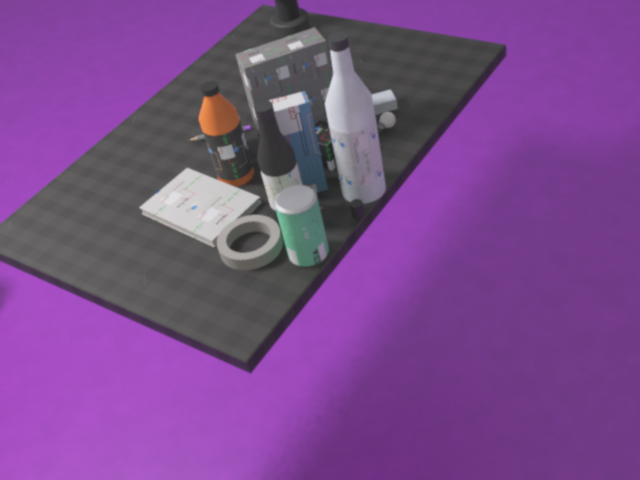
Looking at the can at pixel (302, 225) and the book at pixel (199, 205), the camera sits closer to the can.
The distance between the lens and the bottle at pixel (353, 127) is 1.30m.
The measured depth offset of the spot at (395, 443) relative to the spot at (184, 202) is 0.51m.
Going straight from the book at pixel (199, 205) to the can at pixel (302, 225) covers 0.28m.
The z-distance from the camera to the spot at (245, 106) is 1.70m.
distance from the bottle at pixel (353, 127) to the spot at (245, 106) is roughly 0.45m
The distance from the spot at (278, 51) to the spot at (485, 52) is 0.49m.
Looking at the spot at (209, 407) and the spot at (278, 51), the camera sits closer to the spot at (278, 51).
